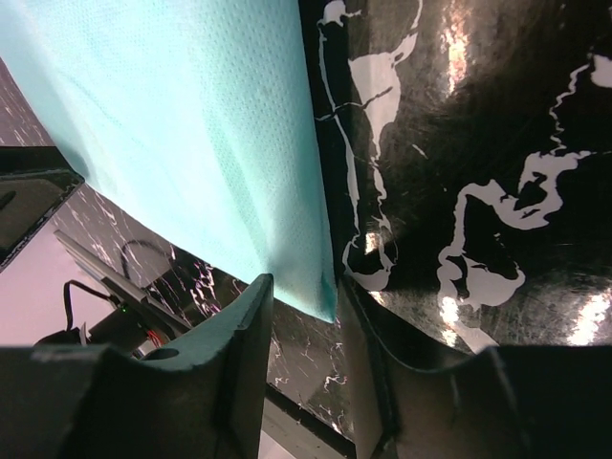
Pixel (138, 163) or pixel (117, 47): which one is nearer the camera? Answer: Pixel (117, 47)
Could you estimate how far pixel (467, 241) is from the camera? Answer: Roughly 10.1 cm
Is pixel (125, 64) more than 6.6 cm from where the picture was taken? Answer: Yes
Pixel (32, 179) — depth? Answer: Roughly 22.4 cm
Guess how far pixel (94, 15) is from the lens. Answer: Roughly 11.5 cm
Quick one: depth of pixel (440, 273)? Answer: Roughly 11.4 cm
